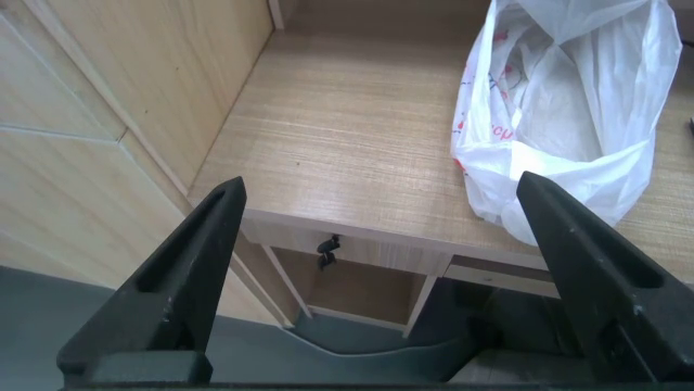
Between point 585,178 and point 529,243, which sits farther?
point 529,243

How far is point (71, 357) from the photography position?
6.5 centimetres

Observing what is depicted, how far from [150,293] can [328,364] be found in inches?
37.70

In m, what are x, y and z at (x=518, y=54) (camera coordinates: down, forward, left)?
(-0.200, 0.480, -0.237)

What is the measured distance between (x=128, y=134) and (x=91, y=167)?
81 millimetres

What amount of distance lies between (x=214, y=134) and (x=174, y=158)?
80 millimetres

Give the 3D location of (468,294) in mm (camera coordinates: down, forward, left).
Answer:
(260, 1010, -353)

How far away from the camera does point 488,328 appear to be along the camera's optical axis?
3.154 feet

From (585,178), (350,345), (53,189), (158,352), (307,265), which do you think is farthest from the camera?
(350,345)

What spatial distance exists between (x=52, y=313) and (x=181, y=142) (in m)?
1.049

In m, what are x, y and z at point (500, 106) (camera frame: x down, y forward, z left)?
(-0.107, 0.395, -0.174)

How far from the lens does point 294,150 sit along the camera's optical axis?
1.422ft

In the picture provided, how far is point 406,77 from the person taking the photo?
49.3cm

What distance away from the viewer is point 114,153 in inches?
12.89

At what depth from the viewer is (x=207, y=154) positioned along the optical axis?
43.7 centimetres

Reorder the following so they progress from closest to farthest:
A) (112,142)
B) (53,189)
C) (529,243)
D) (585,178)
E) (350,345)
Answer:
(585,178), (112,142), (529,243), (53,189), (350,345)

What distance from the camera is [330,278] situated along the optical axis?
0.937 metres

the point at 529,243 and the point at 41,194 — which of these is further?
the point at 41,194

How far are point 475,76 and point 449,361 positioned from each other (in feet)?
2.610

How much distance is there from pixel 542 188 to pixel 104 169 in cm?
39.1

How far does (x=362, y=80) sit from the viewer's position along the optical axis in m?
0.493

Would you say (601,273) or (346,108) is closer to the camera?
(601,273)

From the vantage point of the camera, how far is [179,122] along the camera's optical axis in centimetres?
37.6
